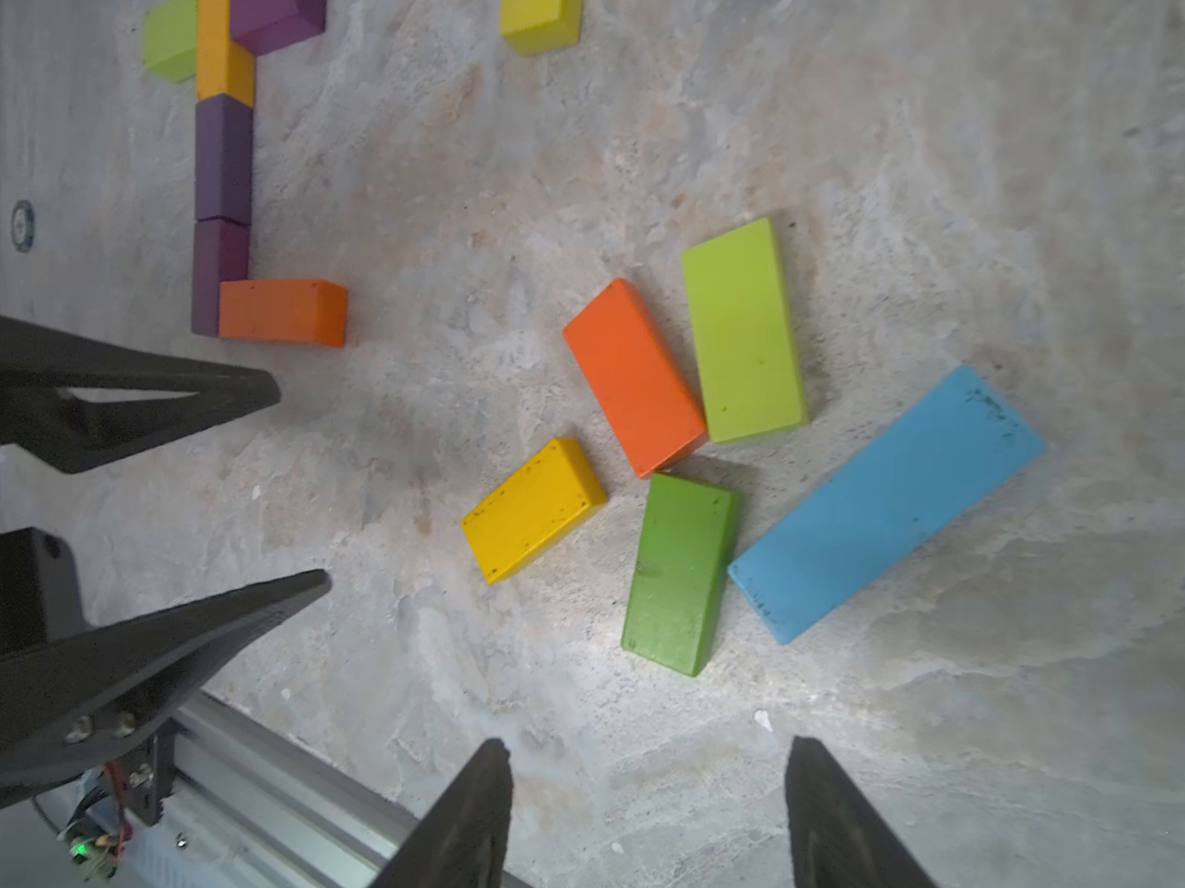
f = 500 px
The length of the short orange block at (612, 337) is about 6.2 cm.
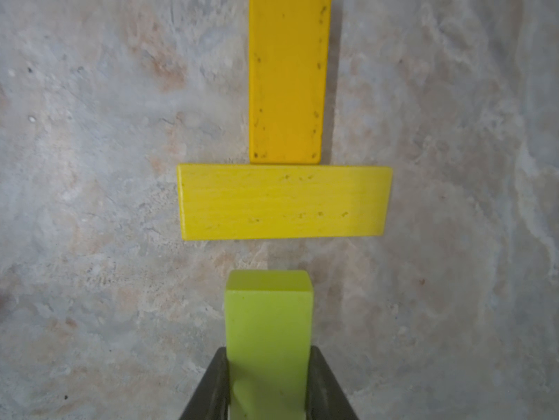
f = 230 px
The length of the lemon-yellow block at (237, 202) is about 9.2 cm.
